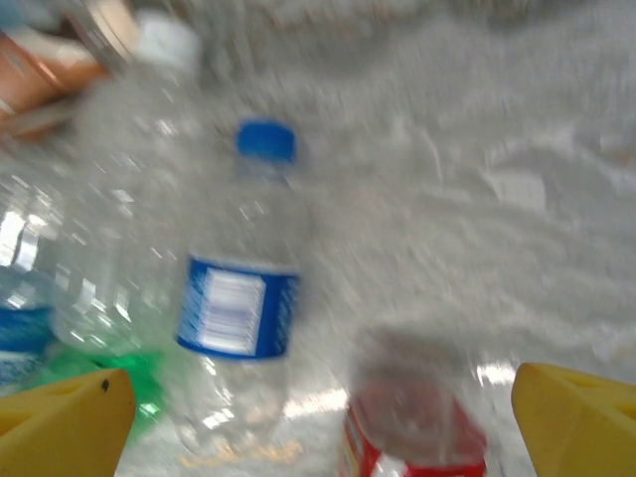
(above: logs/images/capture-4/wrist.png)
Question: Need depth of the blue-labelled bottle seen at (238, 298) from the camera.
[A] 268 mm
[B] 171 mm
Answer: B

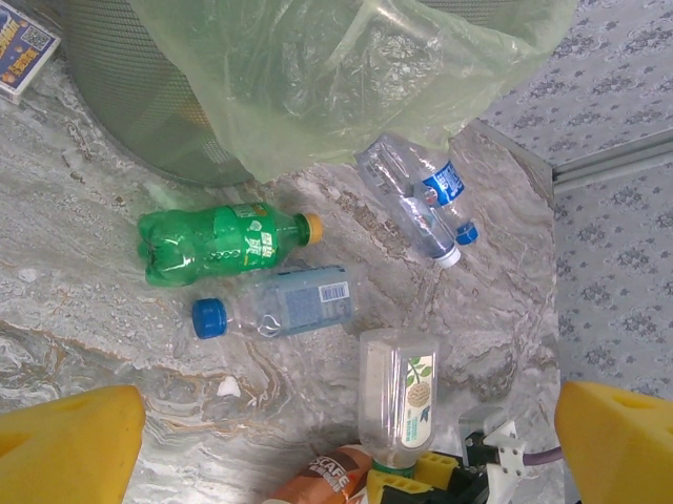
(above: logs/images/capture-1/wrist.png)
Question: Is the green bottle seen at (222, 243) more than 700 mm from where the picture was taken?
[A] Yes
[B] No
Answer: B

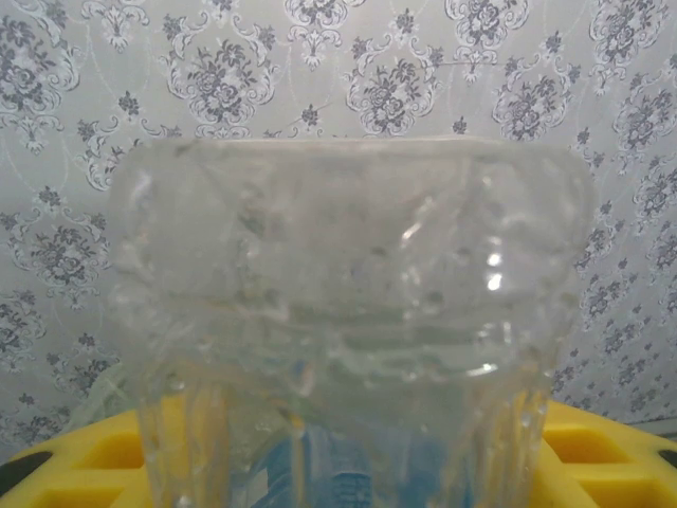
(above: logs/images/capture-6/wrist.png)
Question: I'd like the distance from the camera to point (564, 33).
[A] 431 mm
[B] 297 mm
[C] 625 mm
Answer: B

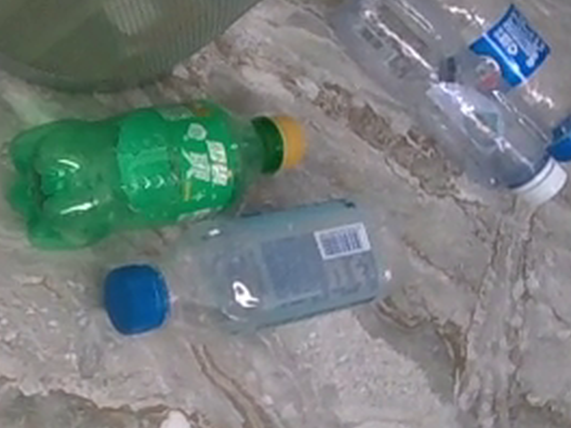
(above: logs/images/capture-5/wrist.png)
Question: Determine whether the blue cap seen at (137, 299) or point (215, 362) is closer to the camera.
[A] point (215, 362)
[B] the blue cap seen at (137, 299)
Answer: B

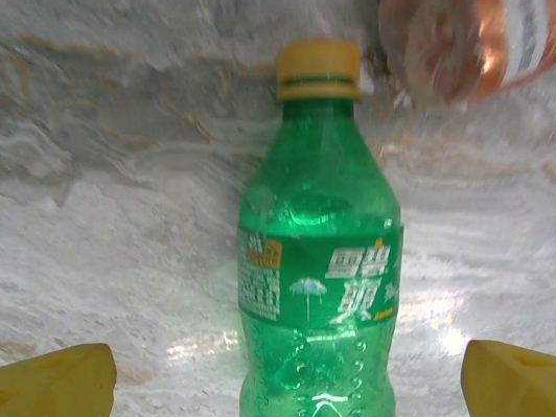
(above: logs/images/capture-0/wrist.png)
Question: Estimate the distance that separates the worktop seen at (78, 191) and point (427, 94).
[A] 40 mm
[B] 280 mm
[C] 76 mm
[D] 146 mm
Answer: D

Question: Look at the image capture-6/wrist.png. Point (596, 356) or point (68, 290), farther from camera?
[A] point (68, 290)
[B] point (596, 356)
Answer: B

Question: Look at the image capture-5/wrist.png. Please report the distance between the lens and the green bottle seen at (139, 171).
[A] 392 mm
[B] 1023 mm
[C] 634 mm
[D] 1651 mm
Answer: A

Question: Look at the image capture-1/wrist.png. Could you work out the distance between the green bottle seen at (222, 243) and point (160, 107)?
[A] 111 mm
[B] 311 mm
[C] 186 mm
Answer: A

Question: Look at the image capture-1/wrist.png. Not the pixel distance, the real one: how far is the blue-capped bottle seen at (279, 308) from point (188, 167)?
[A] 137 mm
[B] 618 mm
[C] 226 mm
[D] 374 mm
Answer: A

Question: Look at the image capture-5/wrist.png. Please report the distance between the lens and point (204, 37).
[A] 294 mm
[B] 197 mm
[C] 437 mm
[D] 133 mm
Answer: C

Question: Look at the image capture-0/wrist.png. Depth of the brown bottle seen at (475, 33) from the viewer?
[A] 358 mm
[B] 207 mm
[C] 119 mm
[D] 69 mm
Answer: C

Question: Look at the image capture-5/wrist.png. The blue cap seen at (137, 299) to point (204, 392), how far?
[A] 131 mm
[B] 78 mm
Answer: B

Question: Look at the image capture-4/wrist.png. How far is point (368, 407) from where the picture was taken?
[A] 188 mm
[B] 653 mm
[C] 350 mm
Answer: A

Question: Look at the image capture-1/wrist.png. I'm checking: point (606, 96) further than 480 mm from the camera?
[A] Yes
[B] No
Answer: A

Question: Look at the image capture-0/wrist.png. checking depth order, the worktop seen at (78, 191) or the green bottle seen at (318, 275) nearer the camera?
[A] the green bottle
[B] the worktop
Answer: A

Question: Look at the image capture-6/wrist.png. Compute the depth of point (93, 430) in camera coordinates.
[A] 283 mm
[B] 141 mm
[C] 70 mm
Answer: C

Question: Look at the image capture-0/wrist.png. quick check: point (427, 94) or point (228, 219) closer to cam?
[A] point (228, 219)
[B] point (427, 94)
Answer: B

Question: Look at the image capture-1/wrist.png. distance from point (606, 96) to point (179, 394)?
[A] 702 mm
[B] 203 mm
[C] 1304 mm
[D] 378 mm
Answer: A

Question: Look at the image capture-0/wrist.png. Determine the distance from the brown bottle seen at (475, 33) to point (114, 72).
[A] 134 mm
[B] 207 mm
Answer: A

